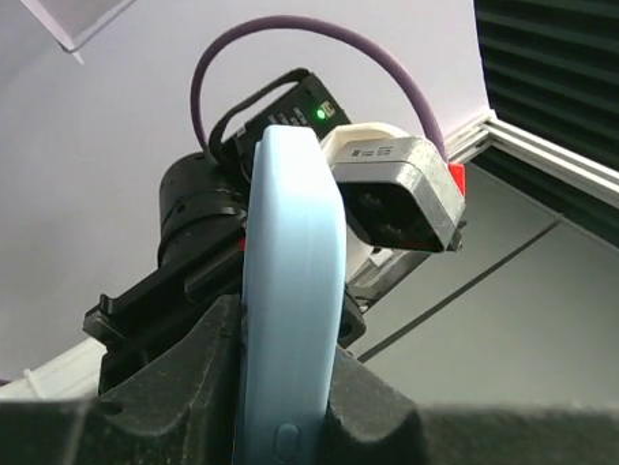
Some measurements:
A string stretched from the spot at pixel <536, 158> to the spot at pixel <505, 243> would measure 107 inches.
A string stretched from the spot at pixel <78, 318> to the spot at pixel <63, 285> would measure 3 inches.
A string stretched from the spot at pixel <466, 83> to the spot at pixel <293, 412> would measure 35 inches.
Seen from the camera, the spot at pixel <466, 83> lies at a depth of 35 inches.
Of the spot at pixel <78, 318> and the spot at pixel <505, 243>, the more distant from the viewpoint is the spot at pixel <505, 243>.
